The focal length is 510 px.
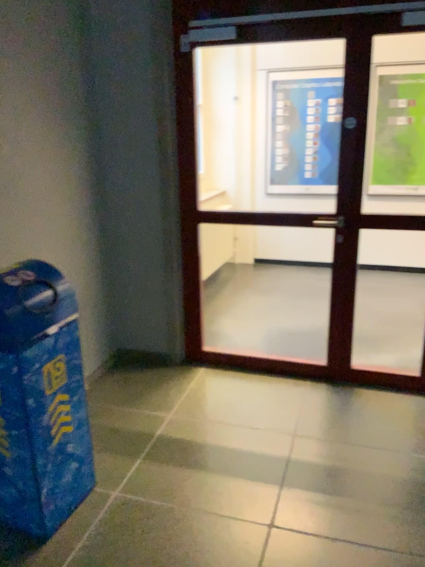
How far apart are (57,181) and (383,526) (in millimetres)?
2342

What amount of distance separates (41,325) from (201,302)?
9.49ft

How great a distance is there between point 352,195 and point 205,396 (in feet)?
4.93

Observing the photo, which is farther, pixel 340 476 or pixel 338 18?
pixel 338 18

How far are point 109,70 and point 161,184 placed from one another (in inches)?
29.6

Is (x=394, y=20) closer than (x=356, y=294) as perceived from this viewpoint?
Yes

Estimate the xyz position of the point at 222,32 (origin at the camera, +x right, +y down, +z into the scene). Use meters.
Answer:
(0.06, -1.43, 2.90)

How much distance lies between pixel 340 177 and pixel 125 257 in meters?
1.51

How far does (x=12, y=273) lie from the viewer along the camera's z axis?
78.3 inches

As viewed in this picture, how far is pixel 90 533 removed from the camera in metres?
2.12

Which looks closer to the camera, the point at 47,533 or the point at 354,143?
the point at 47,533

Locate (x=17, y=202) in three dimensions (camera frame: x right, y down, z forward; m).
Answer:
(-0.97, -0.40, 2.53)

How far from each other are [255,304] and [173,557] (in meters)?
3.05

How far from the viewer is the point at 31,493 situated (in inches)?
81.5

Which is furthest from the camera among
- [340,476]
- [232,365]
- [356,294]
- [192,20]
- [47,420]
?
[356,294]

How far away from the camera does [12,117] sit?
7.99 feet

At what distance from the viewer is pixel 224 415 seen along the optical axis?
2.96m

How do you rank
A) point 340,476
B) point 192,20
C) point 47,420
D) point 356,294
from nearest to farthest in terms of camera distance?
1. point 47,420
2. point 340,476
3. point 192,20
4. point 356,294

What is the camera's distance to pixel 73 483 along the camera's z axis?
7.18ft

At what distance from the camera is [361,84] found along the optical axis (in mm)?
2778

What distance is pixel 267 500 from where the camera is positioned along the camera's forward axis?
2.28 meters

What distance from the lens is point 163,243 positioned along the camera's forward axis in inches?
133

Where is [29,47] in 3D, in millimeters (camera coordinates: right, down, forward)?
(-912, -1175, 2513)
